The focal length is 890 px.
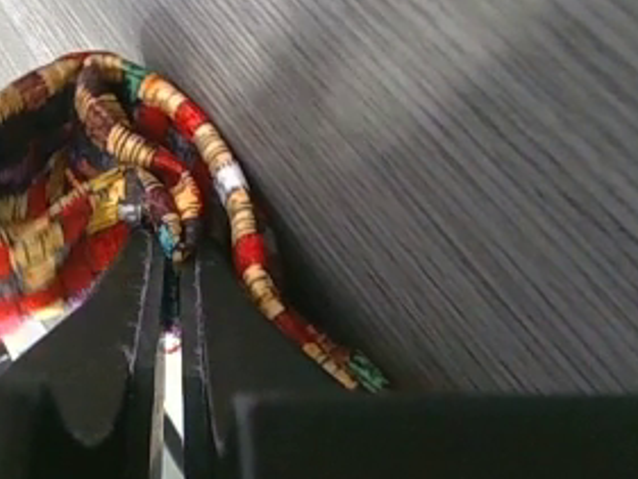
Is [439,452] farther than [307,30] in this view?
No

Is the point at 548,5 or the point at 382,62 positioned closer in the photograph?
the point at 548,5

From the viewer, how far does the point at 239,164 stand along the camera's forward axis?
0.453 ft

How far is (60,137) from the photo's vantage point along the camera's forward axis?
15.1cm

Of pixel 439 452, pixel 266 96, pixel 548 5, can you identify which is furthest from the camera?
pixel 266 96

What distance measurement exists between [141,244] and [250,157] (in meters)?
0.021

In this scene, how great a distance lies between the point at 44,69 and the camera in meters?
0.148

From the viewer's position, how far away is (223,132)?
0.138 metres

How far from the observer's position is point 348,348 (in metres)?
0.136

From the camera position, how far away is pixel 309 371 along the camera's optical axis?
8.8 cm

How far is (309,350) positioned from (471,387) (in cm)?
2.5

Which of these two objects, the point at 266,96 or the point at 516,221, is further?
the point at 266,96

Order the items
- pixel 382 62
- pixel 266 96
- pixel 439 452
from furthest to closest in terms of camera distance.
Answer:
pixel 266 96
pixel 382 62
pixel 439 452

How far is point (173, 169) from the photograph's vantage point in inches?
5.38

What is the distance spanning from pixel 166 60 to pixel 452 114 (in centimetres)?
7.1

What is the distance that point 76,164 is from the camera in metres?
0.149

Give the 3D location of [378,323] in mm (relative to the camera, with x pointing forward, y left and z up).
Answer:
(123, -8, -11)

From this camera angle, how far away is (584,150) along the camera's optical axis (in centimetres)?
7.5

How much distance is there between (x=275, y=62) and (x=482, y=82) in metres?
0.038

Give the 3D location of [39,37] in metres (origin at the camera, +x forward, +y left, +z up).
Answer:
(0.212, 0.070, 0.050)

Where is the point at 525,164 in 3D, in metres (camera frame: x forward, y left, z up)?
(0.081, -0.018, 0.007)

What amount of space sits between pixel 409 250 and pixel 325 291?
0.029 metres
